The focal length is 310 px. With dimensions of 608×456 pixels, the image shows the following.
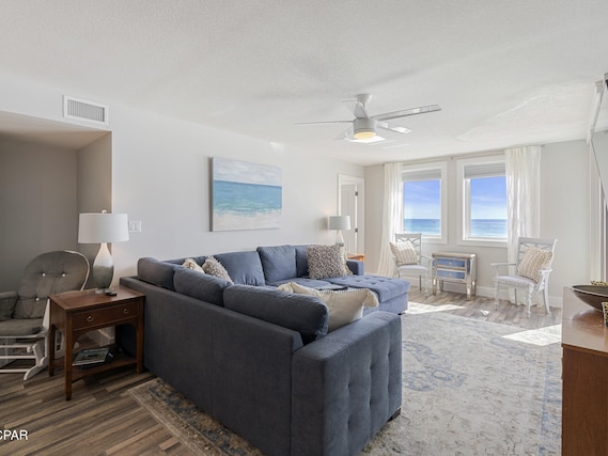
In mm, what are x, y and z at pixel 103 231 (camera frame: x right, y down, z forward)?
(-1668, 26, 2549)

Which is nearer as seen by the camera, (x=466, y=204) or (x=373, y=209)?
(x=466, y=204)

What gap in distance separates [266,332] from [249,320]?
17 centimetres

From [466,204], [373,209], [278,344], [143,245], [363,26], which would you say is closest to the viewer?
[278,344]

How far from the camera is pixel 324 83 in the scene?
2662 millimetres

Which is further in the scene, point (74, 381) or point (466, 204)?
point (466, 204)

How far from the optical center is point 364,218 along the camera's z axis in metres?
6.82

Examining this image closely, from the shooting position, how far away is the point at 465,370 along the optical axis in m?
2.82

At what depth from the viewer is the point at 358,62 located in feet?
7.61

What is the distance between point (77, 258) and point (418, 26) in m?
3.59

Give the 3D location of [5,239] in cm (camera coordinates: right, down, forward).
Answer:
(-337, 13, 344)

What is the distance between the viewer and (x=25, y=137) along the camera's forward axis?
3291mm

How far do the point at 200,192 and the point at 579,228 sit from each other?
5380 mm

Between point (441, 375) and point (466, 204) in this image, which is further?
point (466, 204)

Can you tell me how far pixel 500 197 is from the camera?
216 inches

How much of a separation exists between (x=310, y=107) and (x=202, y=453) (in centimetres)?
297

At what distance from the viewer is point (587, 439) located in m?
1.28

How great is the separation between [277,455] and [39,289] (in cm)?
290

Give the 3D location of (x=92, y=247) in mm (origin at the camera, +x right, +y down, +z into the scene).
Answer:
(-2363, 214, 3424)

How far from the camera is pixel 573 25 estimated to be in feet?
6.31

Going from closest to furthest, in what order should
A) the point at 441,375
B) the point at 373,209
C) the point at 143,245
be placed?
the point at 441,375 → the point at 143,245 → the point at 373,209

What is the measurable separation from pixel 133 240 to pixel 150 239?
0.18 m

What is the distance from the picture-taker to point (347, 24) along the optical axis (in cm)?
187
